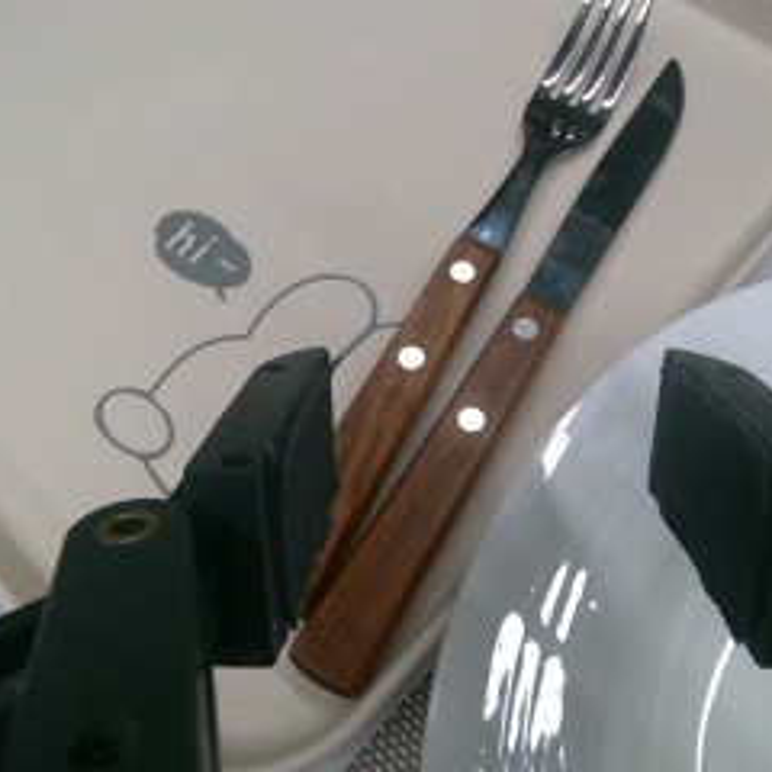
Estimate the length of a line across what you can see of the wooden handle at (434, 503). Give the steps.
Actual size ≈ 9.6 cm
Edges: (320, 680), (557, 313)
Size in the image = √((557 - 320)² + (680 - 313)²) = 437 px
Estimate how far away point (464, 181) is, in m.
0.198
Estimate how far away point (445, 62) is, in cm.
21.9
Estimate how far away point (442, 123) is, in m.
0.208
